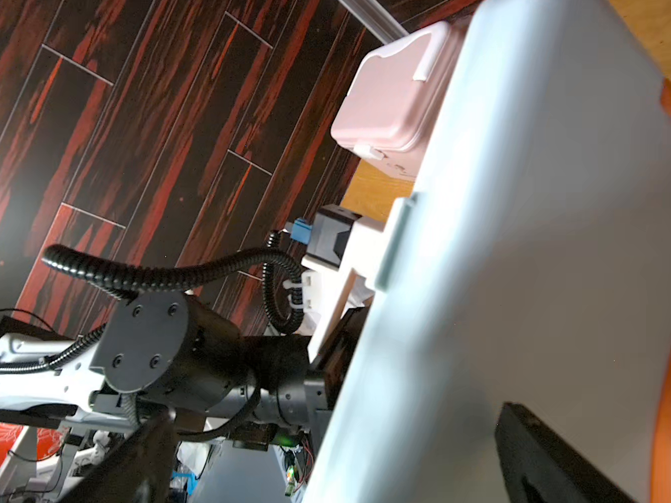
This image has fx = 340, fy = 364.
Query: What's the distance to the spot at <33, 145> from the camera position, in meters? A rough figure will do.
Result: 0.58 m
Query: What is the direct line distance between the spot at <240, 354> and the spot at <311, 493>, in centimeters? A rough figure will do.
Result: 13 cm
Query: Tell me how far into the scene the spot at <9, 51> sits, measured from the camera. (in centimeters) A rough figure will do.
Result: 53 cm
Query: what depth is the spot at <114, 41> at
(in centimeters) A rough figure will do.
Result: 59 cm
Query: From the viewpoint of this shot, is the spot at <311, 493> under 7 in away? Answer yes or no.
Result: yes
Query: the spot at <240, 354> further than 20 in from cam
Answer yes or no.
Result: no
